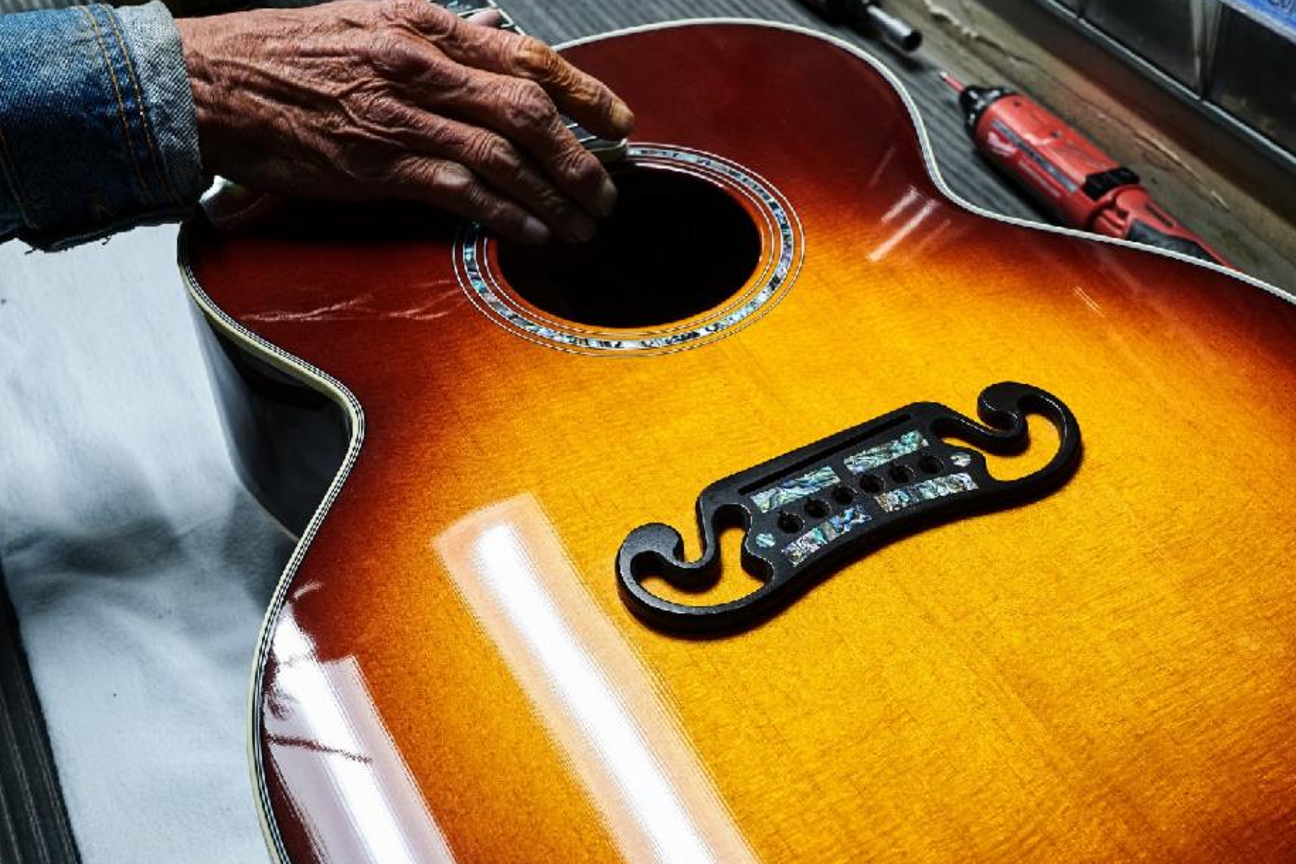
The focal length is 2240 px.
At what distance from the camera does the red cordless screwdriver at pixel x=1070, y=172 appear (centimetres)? Approx. 105.7 centimetres.
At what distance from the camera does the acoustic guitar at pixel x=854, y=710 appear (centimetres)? Approx. 78.2 centimetres.
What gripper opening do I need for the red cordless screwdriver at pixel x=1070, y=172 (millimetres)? Approx. 38 millimetres.
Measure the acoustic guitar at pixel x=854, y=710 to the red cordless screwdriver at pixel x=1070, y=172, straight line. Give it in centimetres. Approx. 35.5 centimetres.
